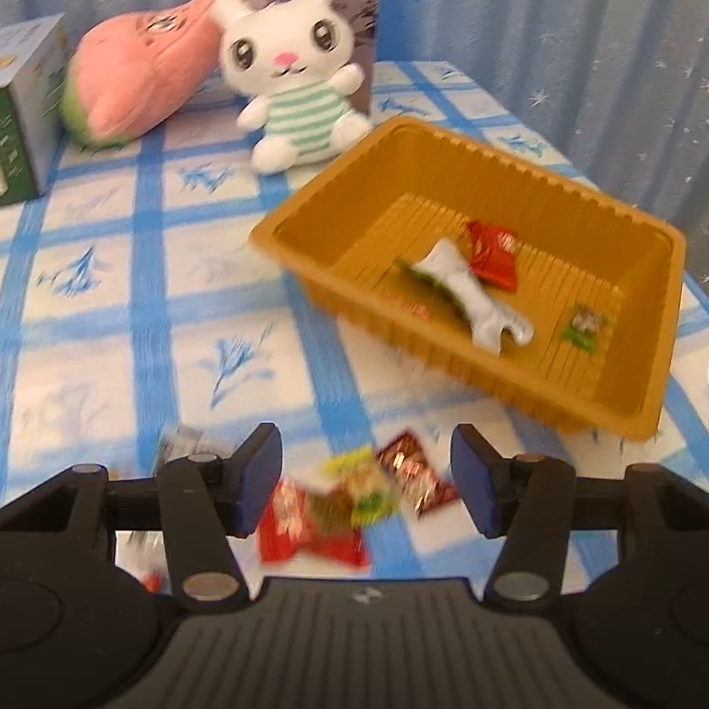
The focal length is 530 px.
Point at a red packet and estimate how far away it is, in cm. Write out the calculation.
Location: (493, 245)
Edges: (492, 225), (492, 284)
Span in the image = 284 - 225 = 59 px
Real span ~ 4.6 cm
Depth = focal length * real span / span in the image = 530 * 4.6 / 59 = 41.3 cm
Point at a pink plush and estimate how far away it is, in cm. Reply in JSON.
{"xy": [137, 65], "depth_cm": 45.2}
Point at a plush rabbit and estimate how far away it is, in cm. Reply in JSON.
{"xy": [283, 56], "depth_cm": 42.4}
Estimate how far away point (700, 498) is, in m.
0.073
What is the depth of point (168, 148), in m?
0.515
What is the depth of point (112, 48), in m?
0.450
